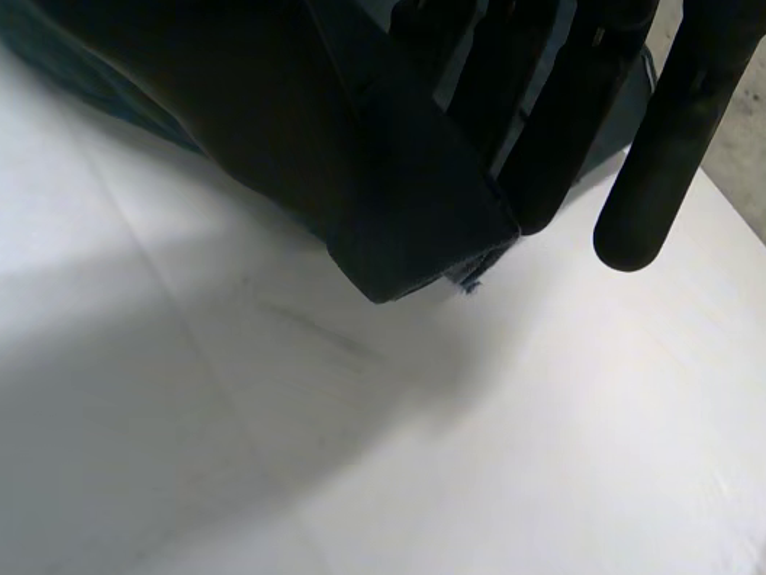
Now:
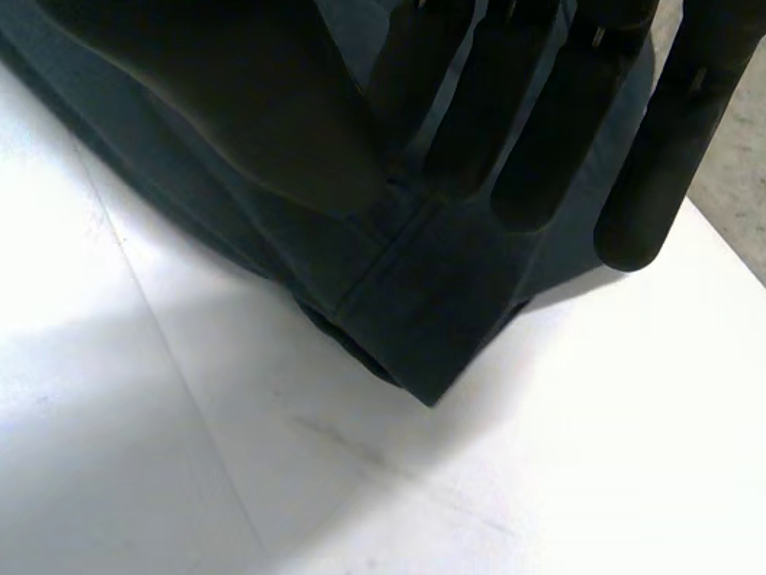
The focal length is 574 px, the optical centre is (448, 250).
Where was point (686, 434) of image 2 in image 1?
[650, 332]
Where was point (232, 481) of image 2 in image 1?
[209, 361]
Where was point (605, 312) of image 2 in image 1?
[573, 220]
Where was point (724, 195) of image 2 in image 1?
hidden
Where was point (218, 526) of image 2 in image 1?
[197, 401]
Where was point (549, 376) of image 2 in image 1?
[518, 276]
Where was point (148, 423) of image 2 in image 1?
[121, 307]
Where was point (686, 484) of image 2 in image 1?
[649, 375]
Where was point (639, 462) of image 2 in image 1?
[604, 355]
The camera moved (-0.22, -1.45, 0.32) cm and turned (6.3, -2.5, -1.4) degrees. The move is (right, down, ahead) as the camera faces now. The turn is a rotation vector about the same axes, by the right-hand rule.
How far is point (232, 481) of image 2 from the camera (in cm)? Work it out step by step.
Match in image 1: (209, 361)
Lens distortion: small
With the camera's turn undone = (209, 361) rotated by (-6.3, 2.5, 1.4) degrees = (228, 420)
Disparity in y = 420 - 481 = -61 px
Pixels from centre = 420 - 250 = 170 px
Depth = (focal length · move down - pixels from centre · move ahead) / disparity = (574 · (-1.45) - 170 · 0.32) / (-61) = (-832.3 - 54.4) / (-61) = -886.7 / (-61) = 14.5 cm
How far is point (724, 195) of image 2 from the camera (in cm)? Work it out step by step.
Match in image 1: hidden, so can't triangulate
Depth ≈ 57.1 cm
